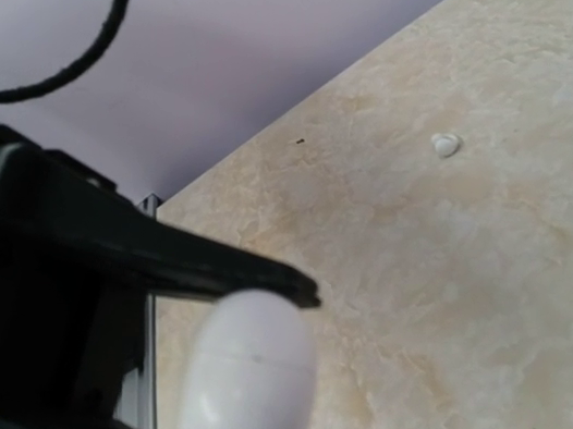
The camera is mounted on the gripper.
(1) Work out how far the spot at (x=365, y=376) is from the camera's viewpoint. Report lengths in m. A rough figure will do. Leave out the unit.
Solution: 0.38
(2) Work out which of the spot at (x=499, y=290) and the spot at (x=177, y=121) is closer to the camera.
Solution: spot at (x=499, y=290)
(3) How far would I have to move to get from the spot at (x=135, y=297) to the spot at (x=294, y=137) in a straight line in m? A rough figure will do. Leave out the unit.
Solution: 0.51
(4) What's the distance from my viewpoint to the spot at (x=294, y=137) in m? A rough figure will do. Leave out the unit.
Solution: 0.66
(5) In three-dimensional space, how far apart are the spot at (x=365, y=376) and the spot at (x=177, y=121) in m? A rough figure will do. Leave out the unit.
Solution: 0.49
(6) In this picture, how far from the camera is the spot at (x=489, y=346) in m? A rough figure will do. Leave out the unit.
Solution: 0.34
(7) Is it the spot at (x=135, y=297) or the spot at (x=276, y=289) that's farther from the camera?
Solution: spot at (x=135, y=297)
